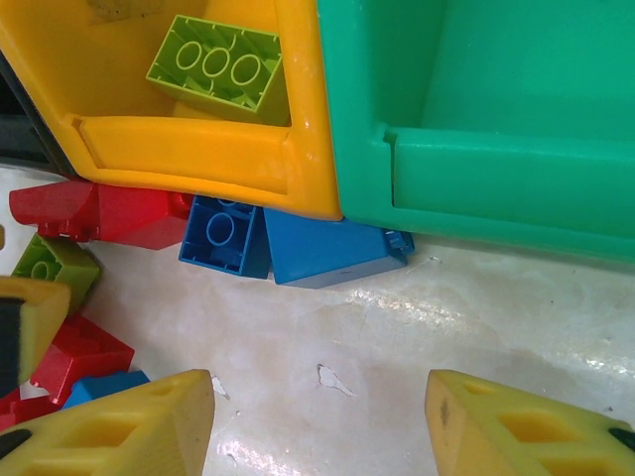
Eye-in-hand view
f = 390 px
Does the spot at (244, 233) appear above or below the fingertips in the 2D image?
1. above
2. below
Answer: 1.
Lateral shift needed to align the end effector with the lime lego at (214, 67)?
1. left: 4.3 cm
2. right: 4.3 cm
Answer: 1.
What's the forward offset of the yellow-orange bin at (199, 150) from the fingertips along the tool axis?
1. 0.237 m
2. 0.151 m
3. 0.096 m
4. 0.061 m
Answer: 4.
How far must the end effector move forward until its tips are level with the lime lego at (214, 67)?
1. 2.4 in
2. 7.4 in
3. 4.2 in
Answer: 3.
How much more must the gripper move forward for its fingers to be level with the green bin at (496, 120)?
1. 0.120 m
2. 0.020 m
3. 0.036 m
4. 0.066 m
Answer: 4.
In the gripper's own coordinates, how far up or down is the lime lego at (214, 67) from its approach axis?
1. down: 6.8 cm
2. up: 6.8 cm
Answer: 2.
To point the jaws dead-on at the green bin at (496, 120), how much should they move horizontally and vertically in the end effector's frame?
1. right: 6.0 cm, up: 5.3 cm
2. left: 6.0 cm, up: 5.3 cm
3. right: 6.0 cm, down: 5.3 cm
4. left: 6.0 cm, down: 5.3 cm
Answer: 1.
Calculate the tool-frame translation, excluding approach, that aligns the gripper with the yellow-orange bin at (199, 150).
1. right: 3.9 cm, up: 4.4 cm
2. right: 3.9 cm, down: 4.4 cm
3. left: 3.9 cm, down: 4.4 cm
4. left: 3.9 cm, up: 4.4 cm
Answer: 4.
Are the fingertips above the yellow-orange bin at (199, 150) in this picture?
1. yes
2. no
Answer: 2.
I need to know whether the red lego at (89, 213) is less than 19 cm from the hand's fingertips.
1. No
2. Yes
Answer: 2.
